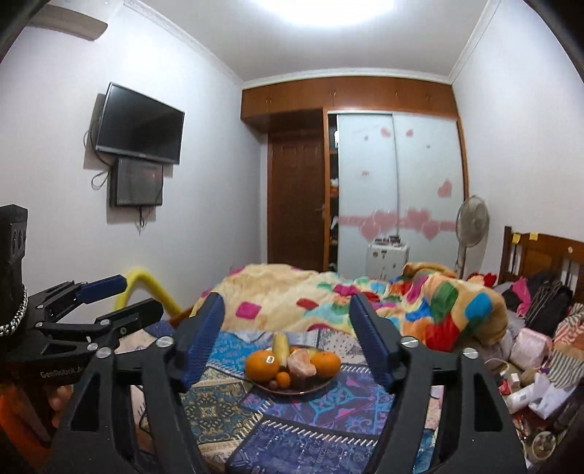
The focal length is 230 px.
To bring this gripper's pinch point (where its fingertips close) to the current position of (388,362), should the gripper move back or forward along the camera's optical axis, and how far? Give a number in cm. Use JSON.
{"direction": "back", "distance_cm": 6.0}

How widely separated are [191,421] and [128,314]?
0.956ft

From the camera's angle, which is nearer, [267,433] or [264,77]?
[267,433]

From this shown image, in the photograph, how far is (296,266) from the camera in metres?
3.048

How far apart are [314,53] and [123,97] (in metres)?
1.832

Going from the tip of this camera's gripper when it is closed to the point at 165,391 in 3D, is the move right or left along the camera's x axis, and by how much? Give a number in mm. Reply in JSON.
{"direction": "left", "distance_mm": 40}

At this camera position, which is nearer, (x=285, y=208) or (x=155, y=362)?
(x=155, y=362)

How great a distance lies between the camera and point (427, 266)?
106.4cm

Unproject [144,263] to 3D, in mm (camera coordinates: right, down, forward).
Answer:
(-960, 148, 1321)

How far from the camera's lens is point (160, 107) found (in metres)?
1.192

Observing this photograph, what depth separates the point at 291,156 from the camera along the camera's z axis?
115.60 inches

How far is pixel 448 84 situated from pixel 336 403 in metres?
3.005

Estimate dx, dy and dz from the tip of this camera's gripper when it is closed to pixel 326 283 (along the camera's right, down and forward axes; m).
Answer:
(0.215, 0.182, 1.020)

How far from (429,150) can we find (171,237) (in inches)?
99.83

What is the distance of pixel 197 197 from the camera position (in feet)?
6.094

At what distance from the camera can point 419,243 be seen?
1.975 metres

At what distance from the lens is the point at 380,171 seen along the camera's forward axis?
2.064 metres

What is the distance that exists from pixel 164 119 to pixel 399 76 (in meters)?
2.382

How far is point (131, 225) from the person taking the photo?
3.963 ft

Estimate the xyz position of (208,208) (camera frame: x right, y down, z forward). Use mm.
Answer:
(-720, -310, 2026)

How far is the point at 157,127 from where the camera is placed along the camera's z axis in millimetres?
1213

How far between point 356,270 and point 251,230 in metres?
1.423

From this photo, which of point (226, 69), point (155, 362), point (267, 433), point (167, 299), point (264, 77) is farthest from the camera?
point (264, 77)

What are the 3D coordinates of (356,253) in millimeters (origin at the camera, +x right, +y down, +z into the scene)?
(724, 120, 2227)

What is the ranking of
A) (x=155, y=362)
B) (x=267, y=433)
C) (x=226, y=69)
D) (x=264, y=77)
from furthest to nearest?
(x=264, y=77), (x=226, y=69), (x=267, y=433), (x=155, y=362)

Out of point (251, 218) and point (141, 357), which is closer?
point (141, 357)

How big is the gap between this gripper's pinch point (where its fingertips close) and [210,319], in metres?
0.047
